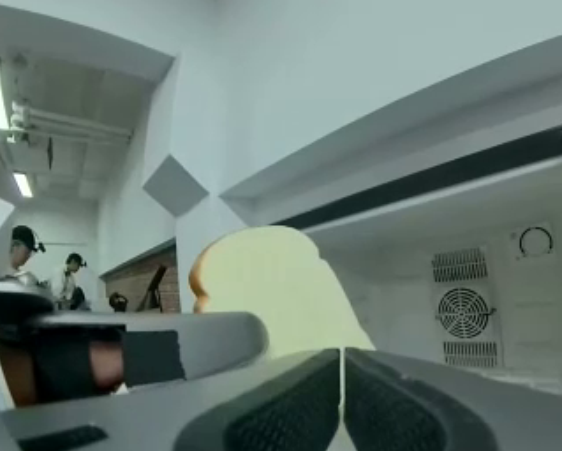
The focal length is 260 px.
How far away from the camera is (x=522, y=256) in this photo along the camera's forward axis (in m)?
0.264

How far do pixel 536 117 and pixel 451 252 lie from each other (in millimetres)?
352

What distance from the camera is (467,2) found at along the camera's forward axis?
0.330 metres

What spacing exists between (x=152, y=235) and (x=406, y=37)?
5.776ft

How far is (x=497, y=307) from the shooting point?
11.31 inches

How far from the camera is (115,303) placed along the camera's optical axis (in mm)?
2583

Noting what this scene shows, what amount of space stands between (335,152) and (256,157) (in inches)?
9.76

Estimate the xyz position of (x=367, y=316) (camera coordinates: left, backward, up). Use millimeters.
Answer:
(-150, -445, -165)

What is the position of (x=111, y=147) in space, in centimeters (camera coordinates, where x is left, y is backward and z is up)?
(220.0, -321.9, 97.7)

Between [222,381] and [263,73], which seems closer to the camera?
[222,381]

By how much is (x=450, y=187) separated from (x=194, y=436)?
21.7 cm

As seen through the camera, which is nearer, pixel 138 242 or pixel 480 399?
pixel 480 399

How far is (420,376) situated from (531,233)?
1.111 ft

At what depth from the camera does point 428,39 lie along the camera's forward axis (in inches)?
15.58

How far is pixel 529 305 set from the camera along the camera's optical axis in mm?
251

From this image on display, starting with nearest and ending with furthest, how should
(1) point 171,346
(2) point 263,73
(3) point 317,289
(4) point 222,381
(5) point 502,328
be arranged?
(4) point 222,381, (1) point 171,346, (3) point 317,289, (5) point 502,328, (2) point 263,73

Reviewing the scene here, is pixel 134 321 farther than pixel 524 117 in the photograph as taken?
No

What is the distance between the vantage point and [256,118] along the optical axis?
2.655 feet

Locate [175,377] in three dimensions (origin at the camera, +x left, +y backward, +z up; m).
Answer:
(0.044, -0.098, -0.060)

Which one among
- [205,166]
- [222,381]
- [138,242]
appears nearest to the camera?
[222,381]

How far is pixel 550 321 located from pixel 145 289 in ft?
8.655

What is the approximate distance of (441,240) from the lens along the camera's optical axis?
366mm

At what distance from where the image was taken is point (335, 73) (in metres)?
0.575
